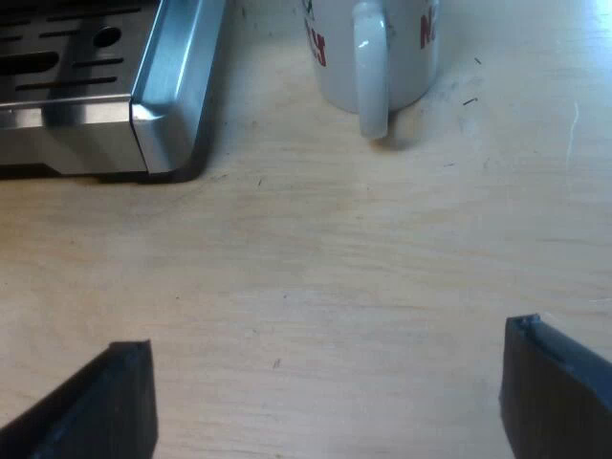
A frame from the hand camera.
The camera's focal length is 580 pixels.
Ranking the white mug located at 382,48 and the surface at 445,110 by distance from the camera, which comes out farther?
surface at 445,110
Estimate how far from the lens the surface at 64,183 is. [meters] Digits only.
0.384
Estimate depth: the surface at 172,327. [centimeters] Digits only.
31.5
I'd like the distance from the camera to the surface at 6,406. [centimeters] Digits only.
30.5
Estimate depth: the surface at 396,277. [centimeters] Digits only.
31.2
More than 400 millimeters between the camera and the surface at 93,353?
no
